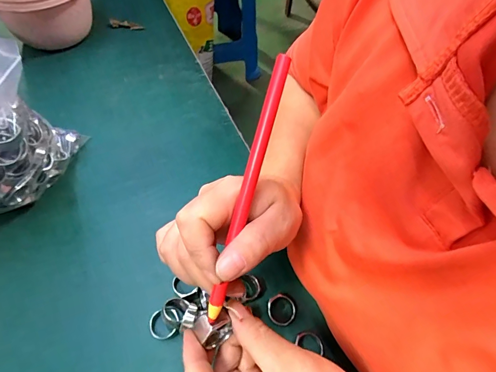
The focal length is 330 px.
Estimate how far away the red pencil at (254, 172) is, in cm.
20.0
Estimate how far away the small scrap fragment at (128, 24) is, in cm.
50.8
